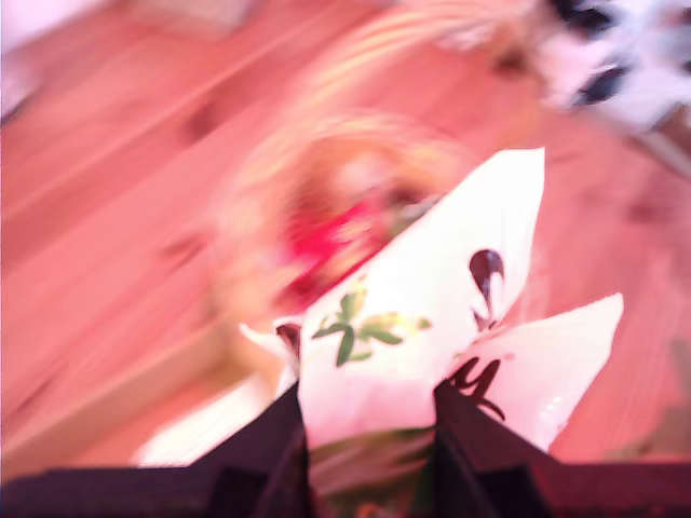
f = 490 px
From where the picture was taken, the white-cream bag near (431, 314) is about 0.109 meters away.
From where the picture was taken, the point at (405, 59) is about 0.571 meters away.
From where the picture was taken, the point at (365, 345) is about 0.103 meters away.
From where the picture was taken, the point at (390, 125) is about 0.352 meters away.
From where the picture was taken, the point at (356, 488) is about 0.095 meters away.
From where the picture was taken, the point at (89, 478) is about 0.057 meters away.
